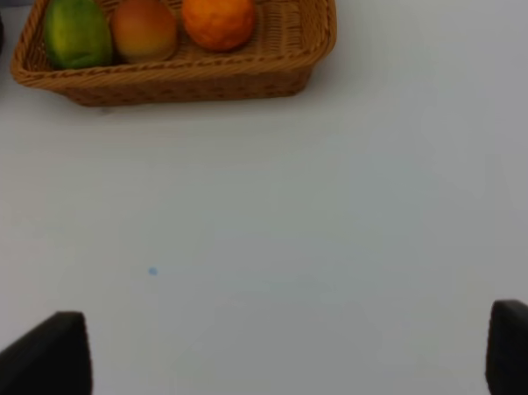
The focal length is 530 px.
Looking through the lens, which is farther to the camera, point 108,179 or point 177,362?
point 108,179

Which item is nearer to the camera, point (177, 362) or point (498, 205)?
point (177, 362)

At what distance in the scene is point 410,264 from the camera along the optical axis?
0.404m

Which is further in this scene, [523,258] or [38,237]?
[38,237]

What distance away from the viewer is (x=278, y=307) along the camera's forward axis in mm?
394

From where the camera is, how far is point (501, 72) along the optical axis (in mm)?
509

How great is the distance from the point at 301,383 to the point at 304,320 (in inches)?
1.78

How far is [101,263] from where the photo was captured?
16.89 inches

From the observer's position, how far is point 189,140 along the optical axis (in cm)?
49.5

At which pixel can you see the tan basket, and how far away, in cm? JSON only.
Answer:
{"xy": [183, 83], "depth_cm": 48.6}

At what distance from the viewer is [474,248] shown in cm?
40.7

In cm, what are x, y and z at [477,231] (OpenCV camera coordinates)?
(16.7, 2.7, 41.5)

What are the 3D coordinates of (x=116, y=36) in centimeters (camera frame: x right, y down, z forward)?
(-14.2, -15.6, 51.6)

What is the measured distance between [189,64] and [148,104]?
8.2 centimetres

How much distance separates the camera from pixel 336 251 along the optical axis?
416 mm

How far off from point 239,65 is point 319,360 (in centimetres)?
25.1

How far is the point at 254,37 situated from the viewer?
56.2cm

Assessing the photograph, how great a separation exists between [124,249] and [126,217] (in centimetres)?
3.1
